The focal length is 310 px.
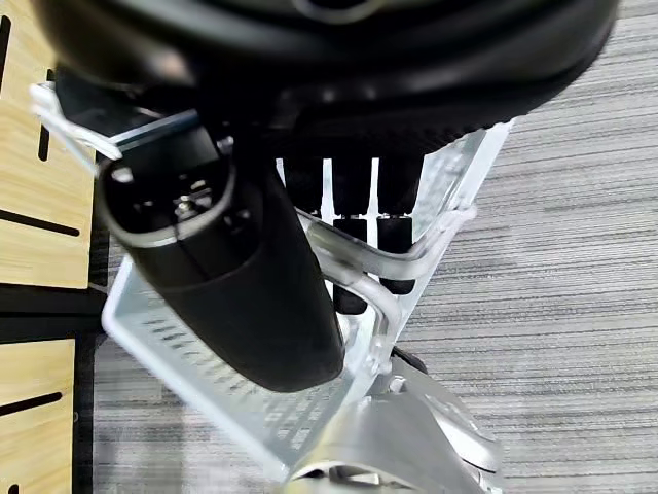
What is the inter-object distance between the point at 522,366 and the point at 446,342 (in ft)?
0.429

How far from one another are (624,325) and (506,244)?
0.230 metres

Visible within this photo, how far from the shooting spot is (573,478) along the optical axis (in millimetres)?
502

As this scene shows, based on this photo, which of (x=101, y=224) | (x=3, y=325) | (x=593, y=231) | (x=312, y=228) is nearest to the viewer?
(x=312, y=228)

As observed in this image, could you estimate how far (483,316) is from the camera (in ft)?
1.862

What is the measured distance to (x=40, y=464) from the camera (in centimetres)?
52.1

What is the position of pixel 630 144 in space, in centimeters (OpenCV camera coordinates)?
(55.6, -20.5, 56.3)

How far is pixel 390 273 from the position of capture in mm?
97

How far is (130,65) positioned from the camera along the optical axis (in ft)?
0.140

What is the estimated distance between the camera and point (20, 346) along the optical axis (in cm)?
51.2

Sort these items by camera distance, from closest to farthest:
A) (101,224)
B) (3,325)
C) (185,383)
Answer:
(185,383), (3,325), (101,224)

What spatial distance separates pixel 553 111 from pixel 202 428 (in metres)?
0.938

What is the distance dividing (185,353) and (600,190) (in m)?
0.719

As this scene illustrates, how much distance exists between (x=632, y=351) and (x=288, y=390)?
27.36 inches

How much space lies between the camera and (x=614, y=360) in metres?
0.519

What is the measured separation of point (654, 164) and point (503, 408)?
516 mm

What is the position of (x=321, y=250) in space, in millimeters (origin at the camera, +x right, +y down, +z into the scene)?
(-2, -2, 93)

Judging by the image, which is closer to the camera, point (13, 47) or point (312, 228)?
point (312, 228)

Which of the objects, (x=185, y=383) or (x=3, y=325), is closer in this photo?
(x=185, y=383)

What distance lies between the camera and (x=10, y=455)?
0.476 metres

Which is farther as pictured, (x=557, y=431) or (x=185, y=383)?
(x=557, y=431)

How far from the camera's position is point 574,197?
0.569 metres

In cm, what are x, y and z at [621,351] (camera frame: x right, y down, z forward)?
(49.6, 16.1, 51.9)
